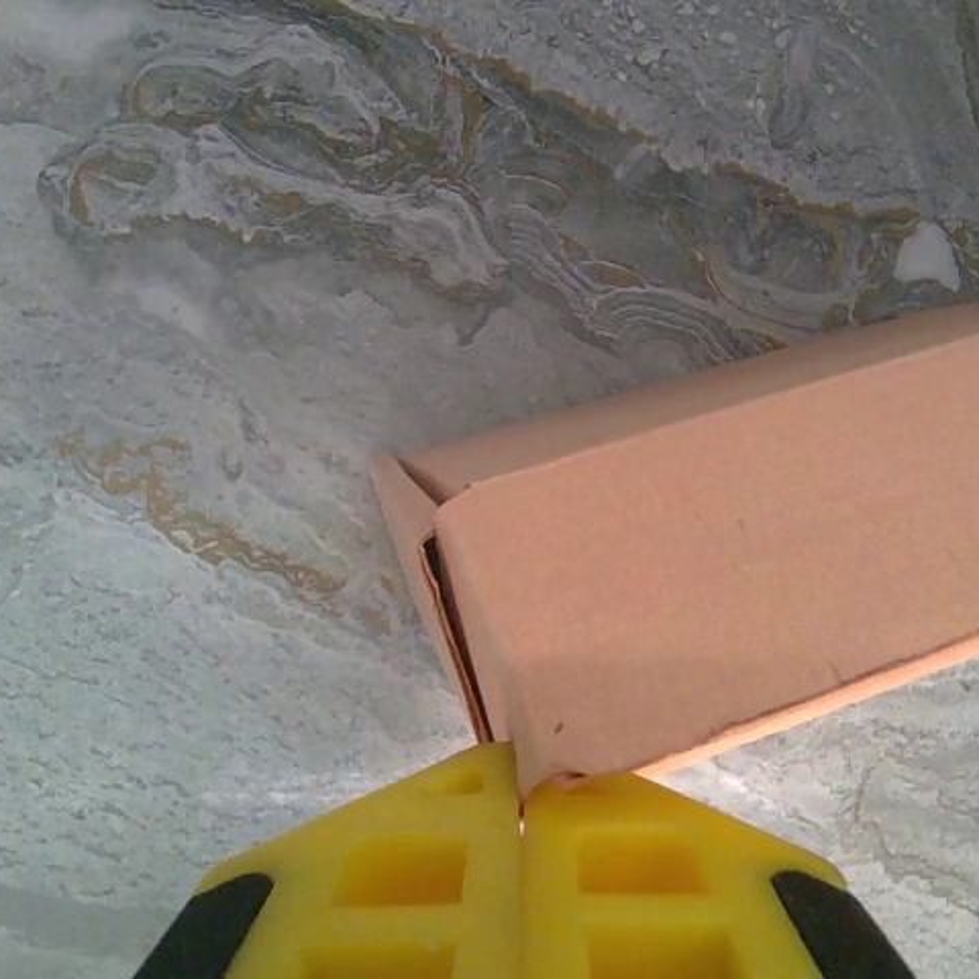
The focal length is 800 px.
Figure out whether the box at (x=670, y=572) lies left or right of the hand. right
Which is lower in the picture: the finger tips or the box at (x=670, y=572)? the finger tips
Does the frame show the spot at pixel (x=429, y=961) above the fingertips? no
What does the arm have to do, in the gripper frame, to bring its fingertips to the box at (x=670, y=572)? 0.7 inches right, 1.0 inches up, 0.3 inches forward
